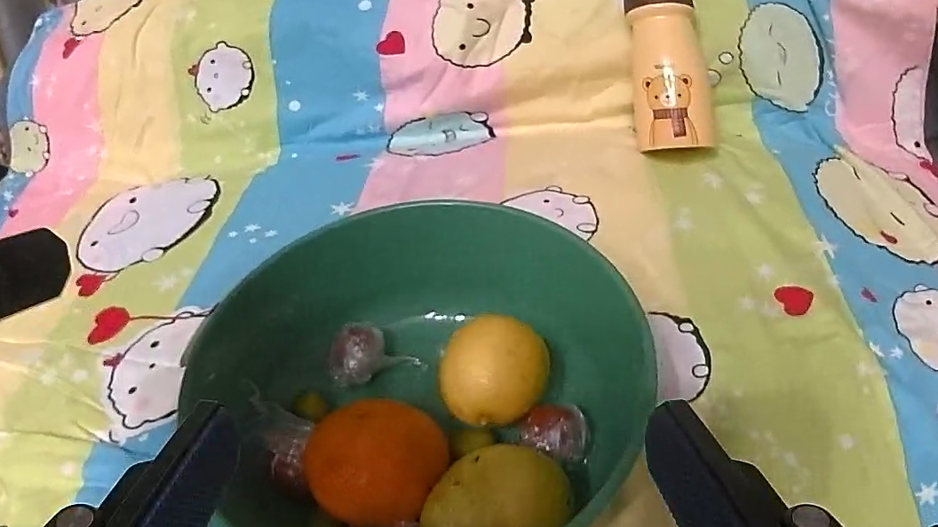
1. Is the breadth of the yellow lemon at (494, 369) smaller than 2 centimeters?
No
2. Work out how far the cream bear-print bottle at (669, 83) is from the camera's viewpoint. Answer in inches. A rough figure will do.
About 16 inches
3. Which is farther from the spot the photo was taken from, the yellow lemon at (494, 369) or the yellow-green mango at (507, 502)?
The yellow lemon
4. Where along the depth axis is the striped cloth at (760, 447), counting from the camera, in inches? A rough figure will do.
About 9 inches
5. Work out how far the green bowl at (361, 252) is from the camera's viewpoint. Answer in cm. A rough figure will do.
About 30 centimeters
